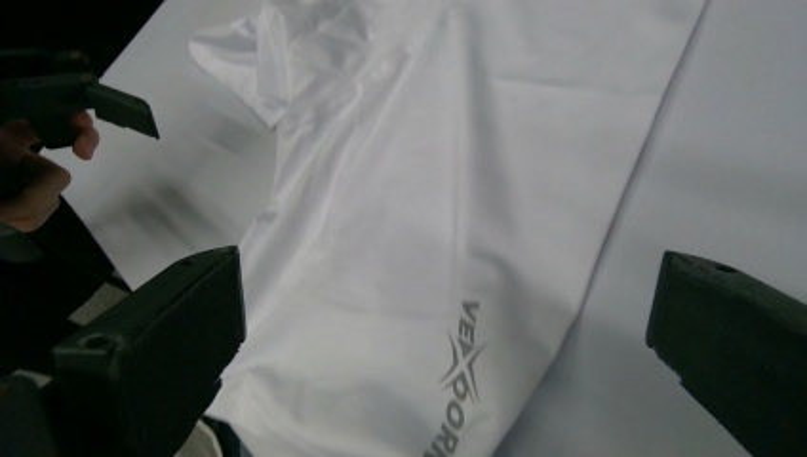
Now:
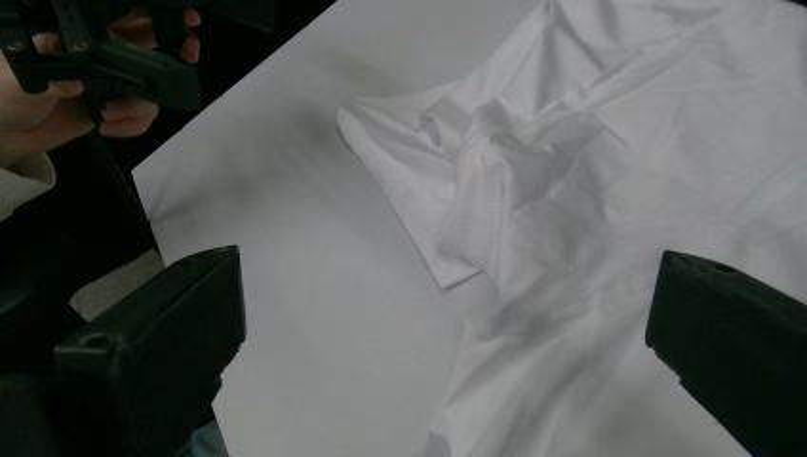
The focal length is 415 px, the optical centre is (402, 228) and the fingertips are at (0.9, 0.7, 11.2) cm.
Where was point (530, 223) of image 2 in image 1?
[302, 48]
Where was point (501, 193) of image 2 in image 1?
[281, 33]
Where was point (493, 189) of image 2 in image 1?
[276, 31]
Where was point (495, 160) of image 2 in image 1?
[273, 13]
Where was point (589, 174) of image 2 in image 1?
[354, 15]
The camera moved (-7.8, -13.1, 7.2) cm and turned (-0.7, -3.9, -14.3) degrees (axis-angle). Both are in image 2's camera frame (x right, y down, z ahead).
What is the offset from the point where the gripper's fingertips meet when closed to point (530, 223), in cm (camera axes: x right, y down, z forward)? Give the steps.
Match in image 1: (302, 48)
Lens distortion: small
Corrected for the turn = (302, 48) rotated by (0.7, 3.9, 14.3) degrees = (378, 28)
Shift in y = 28 - 223 = -195 px
Pixels from centre = 28 - 228 = -200 px
Depth = (focal length * move down - pixels from centre * move ahead) / shift = (415 * (-13.1) - (-200) * 7.2) / (-195) = (-5436.5 - (-1440)) / (-195) = -3996.5 / (-195) = 20.5 cm
Right of the camera = (x - centre x) * depth / focal length = (530 - 402) * 20.5 / 415 = 6.3 cm
Down from the camera = (y - centre y) * depth / focal length = (223 - 228) * 20.5 / 415 = -0.2 cm
From the fingertips = (right, down, depth) - fingertips = (6.3, -0.2, 20.5) - (0.9, 0.7, 11.2) = (5.4, -0.9, 9.3) cm
Is that point where the fingertips would close? no
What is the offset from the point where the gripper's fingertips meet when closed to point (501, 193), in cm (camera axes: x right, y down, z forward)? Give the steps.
Match in image 1: (281, 33)
Lens distortion: small
Corrected for the turn = (281, 33) rotated by (0.7, 3.9, 14.3) degrees = (362, 9)
Shift in y = 9 - 193 = -184 px
Pixels from centre = 9 - 228 = -219 px
Depth = (focal length * move down - pixels from centre * move ahead) / shift = (415 * (-13.1) - (-219) * 7.2) / (-184) = (-5436.5 - (-1576.8)) / (-184) = -3859.7 / (-184) = 21.0 cm
Right of the camera = (x - centre x) * depth / focal length = (501 - 402) * 21.0 / 415 = 5.0 cm
Down from the camera = (y - centre y) * depth / focal length = (193 - 228) * 21.0 / 415 = -1.8 cm
From the fingertips = (right, down, depth) - fingertips = (5.0, -1.8, 21.0) - (0.9, 0.7, 11.2) = (4.1, -2.5, 9.8) cm
Is that point where the fingertips would close? no
